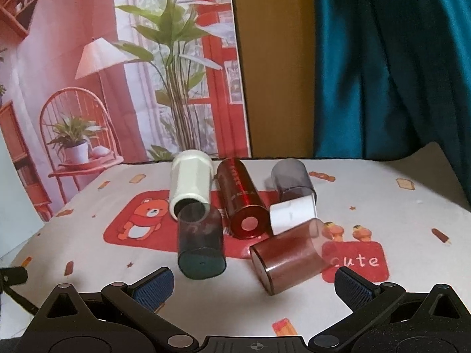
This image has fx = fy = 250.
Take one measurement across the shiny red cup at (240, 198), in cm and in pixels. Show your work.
Actual span: about 6.4 cm
Edge pixels: (221, 205), (258, 193)
Span in pixels = sqrt((258 - 221)^2 + (205 - 193)^2) = 39 px
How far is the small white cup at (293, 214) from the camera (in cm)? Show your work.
Actual span: about 6.5 cm
Edge pixels: (270, 221), (315, 208)
Span in pixels = sqrt((315 - 270)^2 + (221 - 208)^2) = 47 px
Depth = focal length * actual span / span in pixels = 250 * 6.5 / 47 = 34.6 cm
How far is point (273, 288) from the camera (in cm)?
26.8
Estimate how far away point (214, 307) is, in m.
0.285
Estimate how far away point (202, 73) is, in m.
0.677
